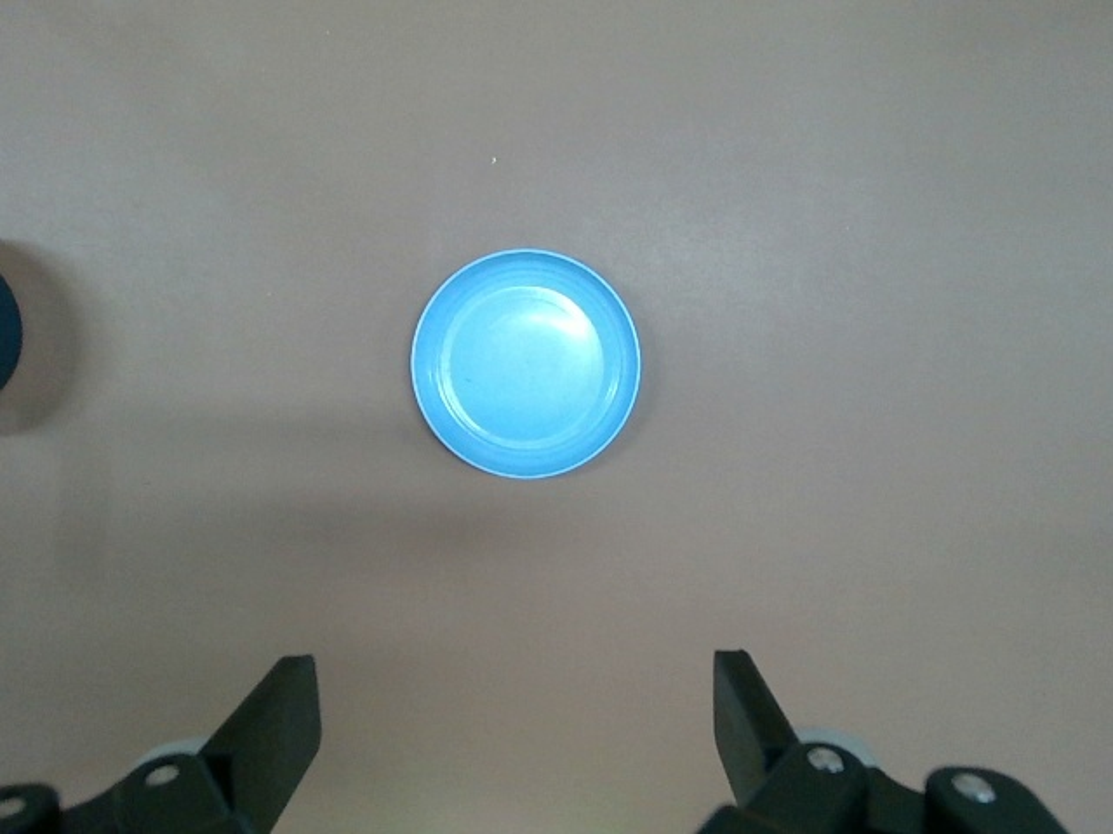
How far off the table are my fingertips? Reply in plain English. The drop is 44.7 cm.
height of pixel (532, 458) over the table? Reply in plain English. Its height is 1.5 cm.
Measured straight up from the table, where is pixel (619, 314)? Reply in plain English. It's 1.9 cm up.
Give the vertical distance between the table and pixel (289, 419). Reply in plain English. Its height is 0.0 cm.
